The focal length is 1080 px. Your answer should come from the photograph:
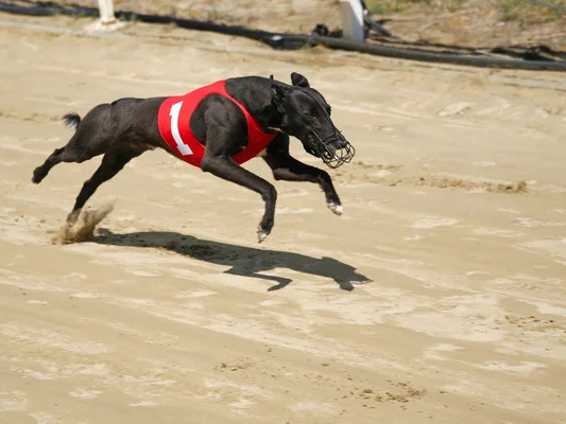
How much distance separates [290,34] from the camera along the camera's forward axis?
1345cm

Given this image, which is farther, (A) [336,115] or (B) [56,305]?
(A) [336,115]

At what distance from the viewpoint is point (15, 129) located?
1070 cm

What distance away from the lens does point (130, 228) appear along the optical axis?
8177 mm

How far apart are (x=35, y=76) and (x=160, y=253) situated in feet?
19.4

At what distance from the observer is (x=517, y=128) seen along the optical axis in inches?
407

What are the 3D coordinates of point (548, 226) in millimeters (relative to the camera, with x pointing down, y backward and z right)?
(107, -7988, 1975)

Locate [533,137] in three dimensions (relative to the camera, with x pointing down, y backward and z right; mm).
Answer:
(-706, -10125, 2363)

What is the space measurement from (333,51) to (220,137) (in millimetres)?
6392

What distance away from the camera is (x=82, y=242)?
7726 mm

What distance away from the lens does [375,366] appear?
18.1ft

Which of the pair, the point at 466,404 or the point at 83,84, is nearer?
the point at 466,404

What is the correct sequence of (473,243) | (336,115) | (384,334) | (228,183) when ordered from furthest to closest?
(336,115), (228,183), (473,243), (384,334)

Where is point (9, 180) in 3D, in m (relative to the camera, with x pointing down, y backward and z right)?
(-0.27, -9.18, -2.33)

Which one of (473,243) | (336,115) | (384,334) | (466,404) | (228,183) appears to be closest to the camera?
(466,404)

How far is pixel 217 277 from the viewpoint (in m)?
6.96

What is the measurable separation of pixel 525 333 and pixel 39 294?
287cm

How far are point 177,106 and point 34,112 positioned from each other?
15.3 ft

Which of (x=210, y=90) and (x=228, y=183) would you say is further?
(x=228, y=183)

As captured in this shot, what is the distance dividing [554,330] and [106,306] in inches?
102

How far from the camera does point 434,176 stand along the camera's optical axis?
9.18 meters

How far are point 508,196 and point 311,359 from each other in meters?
3.63

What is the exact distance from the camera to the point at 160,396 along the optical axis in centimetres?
503
